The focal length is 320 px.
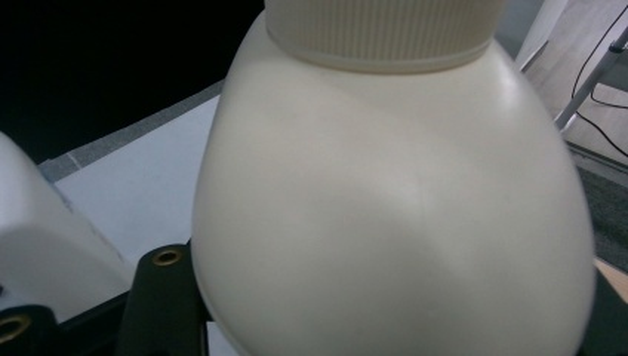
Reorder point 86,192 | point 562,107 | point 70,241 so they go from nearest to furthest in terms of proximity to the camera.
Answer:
1. point 70,241
2. point 86,192
3. point 562,107

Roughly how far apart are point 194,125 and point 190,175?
10.2 centimetres

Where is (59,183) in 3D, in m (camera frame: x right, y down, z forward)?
(-0.321, 0.007, 0.405)

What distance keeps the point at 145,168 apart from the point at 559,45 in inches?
94.95

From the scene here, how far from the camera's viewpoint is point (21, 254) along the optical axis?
6.16 inches

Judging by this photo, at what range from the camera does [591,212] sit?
114.1cm

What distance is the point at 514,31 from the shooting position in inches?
52.48

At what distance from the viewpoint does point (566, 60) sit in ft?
5.983

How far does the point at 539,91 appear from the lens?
1.625 metres

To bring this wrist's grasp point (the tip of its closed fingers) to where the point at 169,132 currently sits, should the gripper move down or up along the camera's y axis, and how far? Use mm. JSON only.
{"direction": "up", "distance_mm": 72}

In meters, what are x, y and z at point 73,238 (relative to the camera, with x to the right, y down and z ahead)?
(-0.134, 0.034, 0.179)

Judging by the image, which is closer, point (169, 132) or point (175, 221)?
point (175, 221)

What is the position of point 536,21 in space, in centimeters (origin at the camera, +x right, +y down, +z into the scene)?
(92.5, -64.6, 132.2)

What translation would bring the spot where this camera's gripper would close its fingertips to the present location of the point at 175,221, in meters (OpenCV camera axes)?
(-0.166, 0.044, 0.254)

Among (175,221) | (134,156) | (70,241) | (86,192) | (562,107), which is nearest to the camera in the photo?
(70,241)

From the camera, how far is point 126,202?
38.5 centimetres

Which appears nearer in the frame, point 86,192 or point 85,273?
point 85,273

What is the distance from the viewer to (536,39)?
1.551m

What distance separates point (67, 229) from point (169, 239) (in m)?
0.183

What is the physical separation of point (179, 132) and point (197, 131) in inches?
1.00

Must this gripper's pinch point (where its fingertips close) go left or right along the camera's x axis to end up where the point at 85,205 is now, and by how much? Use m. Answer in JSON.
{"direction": "left", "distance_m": 0.283}

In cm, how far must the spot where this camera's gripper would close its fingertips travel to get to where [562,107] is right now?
187.9

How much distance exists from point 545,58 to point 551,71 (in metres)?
0.146

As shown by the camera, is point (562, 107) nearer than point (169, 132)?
No

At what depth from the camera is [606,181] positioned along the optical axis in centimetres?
122.9

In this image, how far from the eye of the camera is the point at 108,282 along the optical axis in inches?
8.48

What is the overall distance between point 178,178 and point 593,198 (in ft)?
4.698
